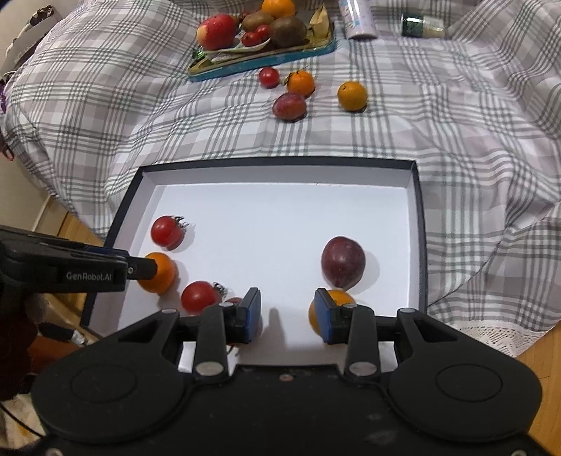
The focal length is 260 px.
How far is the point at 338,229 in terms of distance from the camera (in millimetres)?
251

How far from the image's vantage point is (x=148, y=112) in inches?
17.98

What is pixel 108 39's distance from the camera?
361 millimetres

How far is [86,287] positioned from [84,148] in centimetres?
44.2

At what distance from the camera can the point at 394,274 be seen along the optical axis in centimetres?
22.0

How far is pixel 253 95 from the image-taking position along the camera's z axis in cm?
38.1

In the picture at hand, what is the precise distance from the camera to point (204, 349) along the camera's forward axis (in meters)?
0.07

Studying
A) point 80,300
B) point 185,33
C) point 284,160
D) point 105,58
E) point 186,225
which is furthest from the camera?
point 80,300

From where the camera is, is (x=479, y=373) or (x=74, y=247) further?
(x=74, y=247)

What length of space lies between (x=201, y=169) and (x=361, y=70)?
295 mm

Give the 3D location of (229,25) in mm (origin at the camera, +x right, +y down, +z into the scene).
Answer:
(-107, -381, 367)

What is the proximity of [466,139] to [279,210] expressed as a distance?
0.25m

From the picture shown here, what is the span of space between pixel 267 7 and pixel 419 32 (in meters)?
0.32

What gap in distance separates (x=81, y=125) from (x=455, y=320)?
67.3cm

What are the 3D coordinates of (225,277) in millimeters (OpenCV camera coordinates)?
(-62, 47, 254)

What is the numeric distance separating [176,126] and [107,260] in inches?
13.20

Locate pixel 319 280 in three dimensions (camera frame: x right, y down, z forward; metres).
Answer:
(0.029, 0.045, 0.233)

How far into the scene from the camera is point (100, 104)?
384 mm

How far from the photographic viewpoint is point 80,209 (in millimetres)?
392

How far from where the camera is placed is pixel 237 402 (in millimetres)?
46

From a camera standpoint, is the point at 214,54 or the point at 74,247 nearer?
the point at 74,247

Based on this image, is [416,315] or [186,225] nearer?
[416,315]

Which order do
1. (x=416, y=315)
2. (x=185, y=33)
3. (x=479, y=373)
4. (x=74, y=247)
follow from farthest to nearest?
(x=185, y=33) > (x=74, y=247) > (x=416, y=315) > (x=479, y=373)
